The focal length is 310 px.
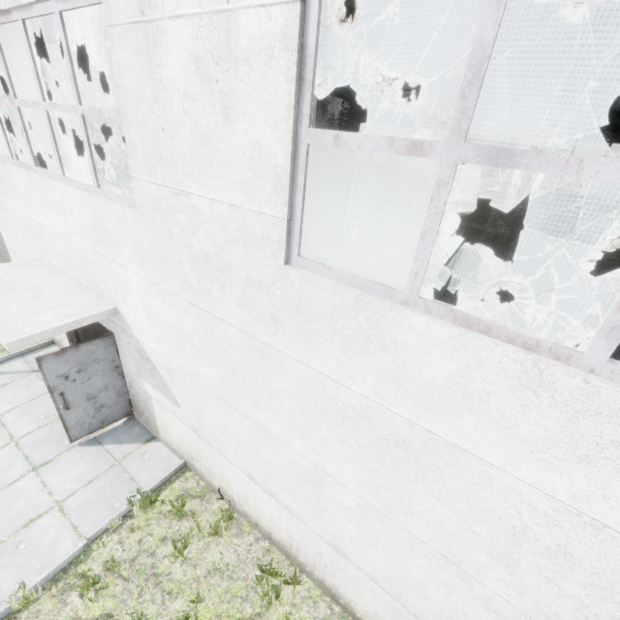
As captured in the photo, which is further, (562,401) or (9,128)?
(9,128)

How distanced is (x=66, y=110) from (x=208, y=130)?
2976 millimetres

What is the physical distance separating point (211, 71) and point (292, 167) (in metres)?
1.06

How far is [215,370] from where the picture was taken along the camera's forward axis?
13.8 ft

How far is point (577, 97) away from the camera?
1137 centimetres

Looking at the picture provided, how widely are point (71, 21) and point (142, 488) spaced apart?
1097 cm

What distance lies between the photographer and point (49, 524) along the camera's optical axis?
16.7ft

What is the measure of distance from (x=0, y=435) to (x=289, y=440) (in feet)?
21.9

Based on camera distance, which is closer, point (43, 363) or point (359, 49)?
point (43, 363)

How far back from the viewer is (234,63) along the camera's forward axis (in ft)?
7.84

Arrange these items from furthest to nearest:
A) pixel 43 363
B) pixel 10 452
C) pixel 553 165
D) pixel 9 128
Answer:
pixel 9 128 → pixel 10 452 → pixel 43 363 → pixel 553 165

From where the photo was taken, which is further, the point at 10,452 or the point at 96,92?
the point at 96,92

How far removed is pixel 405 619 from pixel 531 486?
2.88m

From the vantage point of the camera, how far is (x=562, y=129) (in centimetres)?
1298

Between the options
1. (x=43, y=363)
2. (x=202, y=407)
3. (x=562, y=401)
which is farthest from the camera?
(x=43, y=363)

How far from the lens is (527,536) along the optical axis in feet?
7.77

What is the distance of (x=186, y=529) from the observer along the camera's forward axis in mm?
4984

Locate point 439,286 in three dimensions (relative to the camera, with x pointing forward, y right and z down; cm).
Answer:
(1275, 532, -98)

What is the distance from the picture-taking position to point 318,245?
18016 millimetres

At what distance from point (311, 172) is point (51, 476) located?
16.9 meters

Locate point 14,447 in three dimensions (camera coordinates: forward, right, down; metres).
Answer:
(6.17, -5.89, 2.73)

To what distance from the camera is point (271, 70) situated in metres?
2.24

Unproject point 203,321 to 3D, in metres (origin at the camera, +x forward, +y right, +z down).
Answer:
(3.94, -1.35, 0.14)
